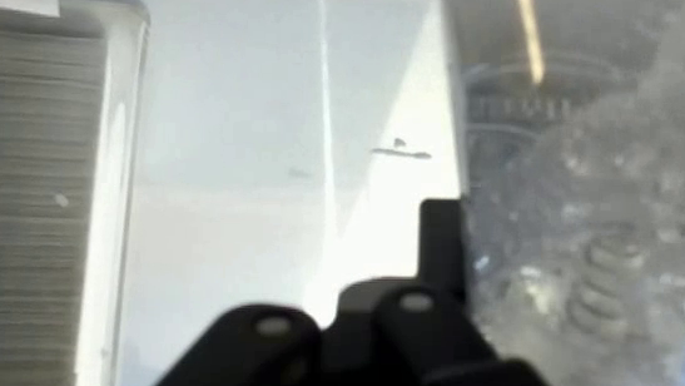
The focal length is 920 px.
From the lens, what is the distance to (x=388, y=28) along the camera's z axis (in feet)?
0.888

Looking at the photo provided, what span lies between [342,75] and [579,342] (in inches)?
6.08

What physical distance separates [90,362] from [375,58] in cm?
12.3

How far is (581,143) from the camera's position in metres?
0.151

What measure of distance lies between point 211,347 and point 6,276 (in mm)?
124

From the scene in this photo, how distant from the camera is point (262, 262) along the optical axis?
0.407m

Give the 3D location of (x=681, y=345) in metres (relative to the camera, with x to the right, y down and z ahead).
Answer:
(0.058, 0.026, 0.153)

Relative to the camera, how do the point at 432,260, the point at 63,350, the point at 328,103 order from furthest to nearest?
1. the point at 328,103
2. the point at 63,350
3. the point at 432,260

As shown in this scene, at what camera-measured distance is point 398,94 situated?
0.300 metres

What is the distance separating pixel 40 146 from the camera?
24.1 cm

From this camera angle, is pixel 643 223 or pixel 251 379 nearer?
pixel 251 379

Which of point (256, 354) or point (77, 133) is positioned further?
point (77, 133)

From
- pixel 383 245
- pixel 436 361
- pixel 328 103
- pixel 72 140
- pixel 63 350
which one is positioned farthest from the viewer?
pixel 383 245

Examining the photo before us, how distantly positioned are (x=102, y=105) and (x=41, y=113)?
0.049ft

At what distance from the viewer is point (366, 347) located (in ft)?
0.404

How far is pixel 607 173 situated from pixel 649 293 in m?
0.021

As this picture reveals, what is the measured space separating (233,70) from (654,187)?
0.166 meters

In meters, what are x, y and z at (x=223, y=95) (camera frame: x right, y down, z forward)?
(-0.037, -0.031, 0.297)

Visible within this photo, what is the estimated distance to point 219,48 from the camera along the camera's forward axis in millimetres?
276

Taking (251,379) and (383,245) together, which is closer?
(251,379)

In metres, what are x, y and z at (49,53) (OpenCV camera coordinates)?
(-0.079, -0.038, 0.256)

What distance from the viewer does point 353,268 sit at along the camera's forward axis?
0.416m

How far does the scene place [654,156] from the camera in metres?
0.149
